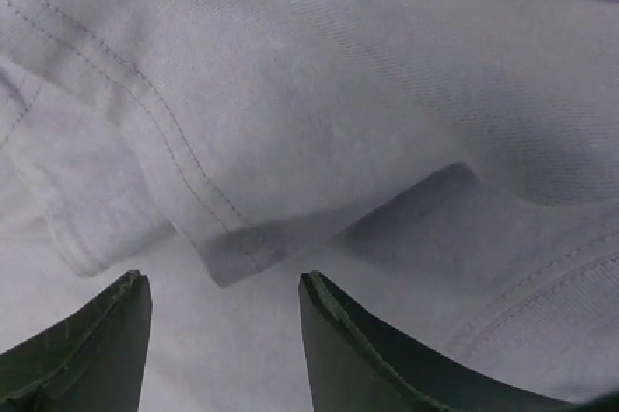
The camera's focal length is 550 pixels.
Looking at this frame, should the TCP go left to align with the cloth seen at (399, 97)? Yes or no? no
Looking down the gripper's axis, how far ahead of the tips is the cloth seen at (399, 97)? 1.3 centimetres
